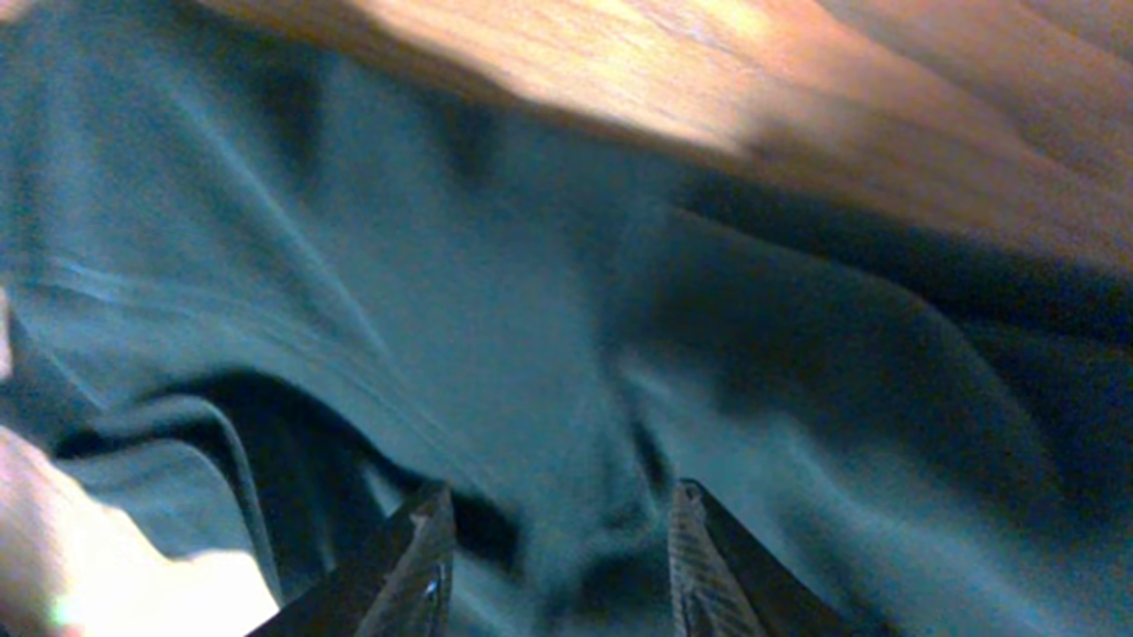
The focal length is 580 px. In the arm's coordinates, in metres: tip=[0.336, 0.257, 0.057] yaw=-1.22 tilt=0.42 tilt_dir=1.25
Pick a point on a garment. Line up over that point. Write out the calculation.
Garment: at (372, 291)
Where the gripper would land: (629, 423)
Gap right in the image: about -0.072 m
Gap up in the image: about 0.031 m
Image right, in the arm's axes = (cos(yaw), sin(yaw)) = (cos(-1.22), sin(-1.22)) = (0.344, -0.939)
Image up, in the arm's axes = (-sin(yaw), cos(yaw)) = (0.939, 0.344)
Move = gap right * image right + gap up * image up = -0.072 * (0.344, -0.939) + 0.031 * (0.939, 0.344) = (0.004, 0.078) m
Target = tip + move = (0.336, 0.257) + (0.004, 0.078) = (0.340, 0.335) m
Length of the move = sqrt(0.004^2 + 0.078^2) = 0.078 m
Lined up before the move (within 0.02 m)? 0.078 >= 0.02, so no
